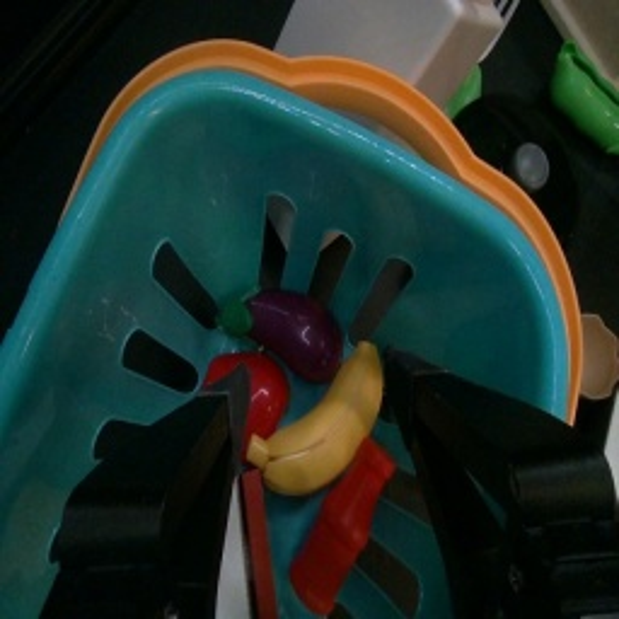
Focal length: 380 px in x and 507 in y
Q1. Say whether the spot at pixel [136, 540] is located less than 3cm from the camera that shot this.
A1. No.

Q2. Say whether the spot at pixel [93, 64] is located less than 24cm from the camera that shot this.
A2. No.

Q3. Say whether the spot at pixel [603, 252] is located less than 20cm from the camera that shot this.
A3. No.

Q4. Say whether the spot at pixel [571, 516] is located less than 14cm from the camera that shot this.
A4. Yes.

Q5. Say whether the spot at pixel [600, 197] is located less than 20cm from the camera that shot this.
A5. No.

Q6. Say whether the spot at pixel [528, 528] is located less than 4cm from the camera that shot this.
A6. No.

